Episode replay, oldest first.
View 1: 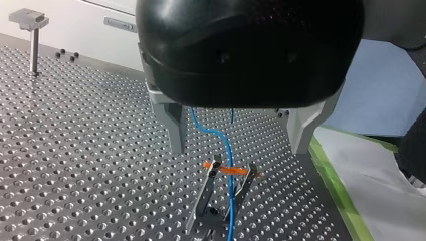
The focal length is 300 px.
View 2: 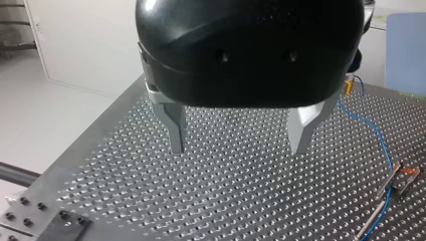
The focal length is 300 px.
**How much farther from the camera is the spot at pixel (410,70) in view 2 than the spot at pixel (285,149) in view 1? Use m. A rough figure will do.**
0.50 meters

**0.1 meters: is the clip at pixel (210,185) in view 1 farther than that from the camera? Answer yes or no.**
yes

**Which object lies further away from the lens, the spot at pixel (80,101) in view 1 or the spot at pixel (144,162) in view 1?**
the spot at pixel (80,101) in view 1

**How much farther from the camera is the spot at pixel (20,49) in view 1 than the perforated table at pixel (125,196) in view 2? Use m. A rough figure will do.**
0.12 meters

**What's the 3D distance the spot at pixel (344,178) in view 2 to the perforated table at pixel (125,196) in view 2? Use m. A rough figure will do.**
approximately 0.41 meters

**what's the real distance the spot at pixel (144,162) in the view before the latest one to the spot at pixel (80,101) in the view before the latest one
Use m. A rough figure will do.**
approximately 0.18 meters

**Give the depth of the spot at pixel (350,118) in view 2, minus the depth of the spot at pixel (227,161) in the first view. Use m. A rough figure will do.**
0.24 meters

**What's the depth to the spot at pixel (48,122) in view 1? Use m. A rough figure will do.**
approximately 0.45 meters

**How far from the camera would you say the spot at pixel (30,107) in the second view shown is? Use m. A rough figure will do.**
approximately 1.72 meters

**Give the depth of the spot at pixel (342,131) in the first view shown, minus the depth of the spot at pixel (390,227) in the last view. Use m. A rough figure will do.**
0.31 meters

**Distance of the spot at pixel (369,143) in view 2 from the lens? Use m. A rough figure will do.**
approximately 0.69 meters

